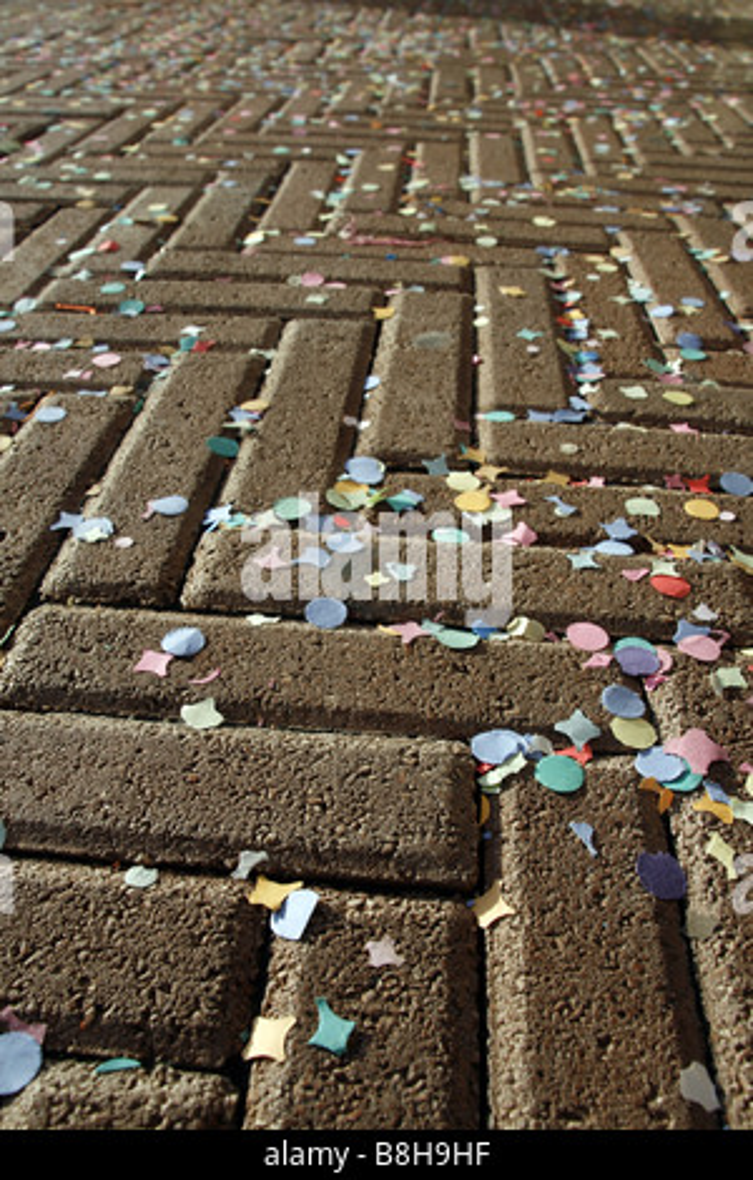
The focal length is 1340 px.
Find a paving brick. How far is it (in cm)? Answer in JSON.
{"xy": [586, 965], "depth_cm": 41.3}
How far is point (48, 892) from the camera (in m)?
0.429
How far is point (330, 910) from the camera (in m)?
0.425
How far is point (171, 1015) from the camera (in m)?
0.401
